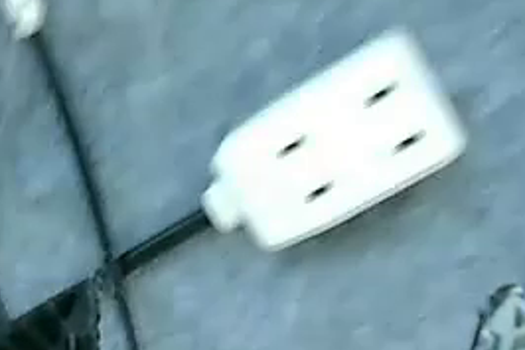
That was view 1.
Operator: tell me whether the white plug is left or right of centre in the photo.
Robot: right
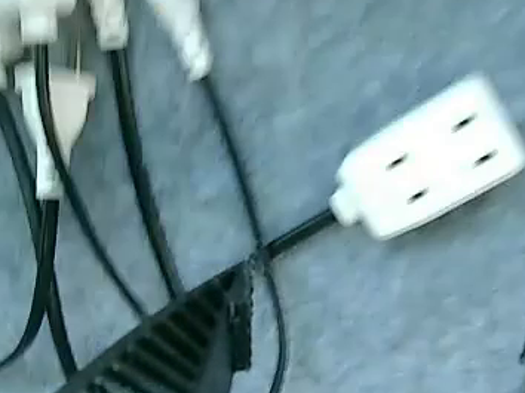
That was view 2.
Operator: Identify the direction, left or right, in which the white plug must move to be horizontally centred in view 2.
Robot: left
